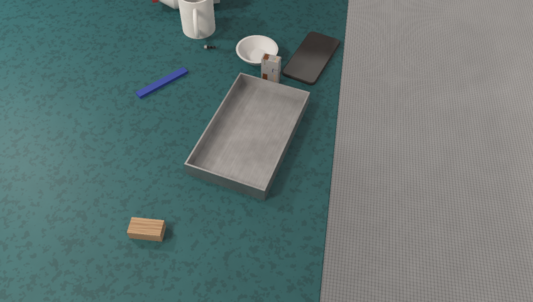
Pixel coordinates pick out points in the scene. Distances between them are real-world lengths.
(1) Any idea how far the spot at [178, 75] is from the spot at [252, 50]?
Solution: 16.6 cm.
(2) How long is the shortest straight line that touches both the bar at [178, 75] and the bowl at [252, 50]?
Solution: 10.5 cm.
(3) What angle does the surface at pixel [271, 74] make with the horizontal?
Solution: 90°.
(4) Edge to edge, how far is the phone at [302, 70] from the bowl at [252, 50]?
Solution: 2.8 cm.
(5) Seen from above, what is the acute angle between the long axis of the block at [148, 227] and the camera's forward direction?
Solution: 85°.
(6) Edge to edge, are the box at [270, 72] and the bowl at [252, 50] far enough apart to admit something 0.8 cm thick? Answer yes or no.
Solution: Yes.
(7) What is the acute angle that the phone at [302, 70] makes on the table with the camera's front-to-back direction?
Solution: 26°.
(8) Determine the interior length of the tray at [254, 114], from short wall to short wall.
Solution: 22.9 cm.
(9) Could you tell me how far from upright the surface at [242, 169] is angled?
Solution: 90°.
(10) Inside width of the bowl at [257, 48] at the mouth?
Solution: 7.7 cm.
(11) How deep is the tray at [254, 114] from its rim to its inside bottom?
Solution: 2.6 cm.
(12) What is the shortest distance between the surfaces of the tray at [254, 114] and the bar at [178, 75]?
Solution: 10.9 cm.
